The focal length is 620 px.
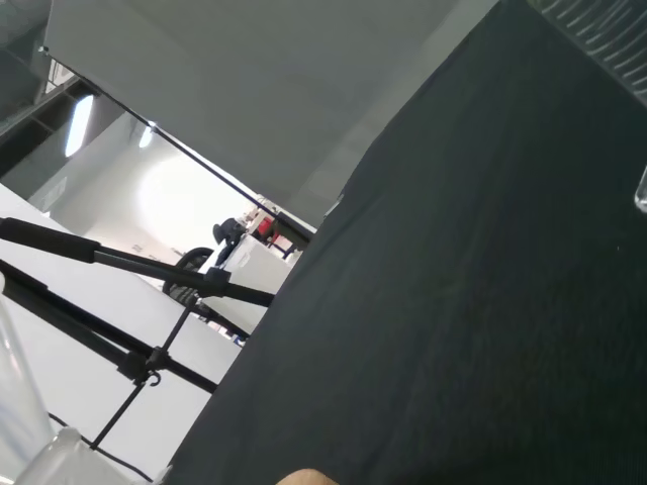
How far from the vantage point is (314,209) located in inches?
90.90

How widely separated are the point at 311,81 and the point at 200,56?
1.252 ft

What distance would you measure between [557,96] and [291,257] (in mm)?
6158

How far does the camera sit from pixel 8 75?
21.256ft

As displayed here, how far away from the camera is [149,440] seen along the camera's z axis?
2.096m

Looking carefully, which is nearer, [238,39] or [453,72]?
[453,72]

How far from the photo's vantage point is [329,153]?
211.0 centimetres

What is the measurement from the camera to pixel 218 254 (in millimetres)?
2797

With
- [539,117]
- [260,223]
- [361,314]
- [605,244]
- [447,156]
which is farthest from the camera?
[260,223]

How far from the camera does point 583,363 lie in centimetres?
15.3

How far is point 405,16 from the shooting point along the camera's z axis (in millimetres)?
1712

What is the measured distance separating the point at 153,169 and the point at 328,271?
7.577 m

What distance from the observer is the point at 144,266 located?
78.8 centimetres

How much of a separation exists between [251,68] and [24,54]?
5.575 meters

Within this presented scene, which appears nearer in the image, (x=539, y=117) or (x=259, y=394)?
(x=539, y=117)

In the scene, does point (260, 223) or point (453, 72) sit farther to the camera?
point (260, 223)

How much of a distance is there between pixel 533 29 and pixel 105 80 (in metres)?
2.020

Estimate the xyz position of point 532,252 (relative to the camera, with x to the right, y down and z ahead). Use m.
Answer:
(0.072, 0.003, 0.218)

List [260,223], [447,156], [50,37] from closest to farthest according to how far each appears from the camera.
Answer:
1. [447,156]
2. [50,37]
3. [260,223]

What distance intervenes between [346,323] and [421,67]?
1.547 metres

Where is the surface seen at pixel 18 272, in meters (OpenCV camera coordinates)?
(-0.452, 0.042, 0.917)

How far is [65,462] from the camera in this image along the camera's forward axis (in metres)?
0.149

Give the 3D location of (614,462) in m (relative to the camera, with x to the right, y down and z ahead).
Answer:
(0.057, 0.044, 0.124)
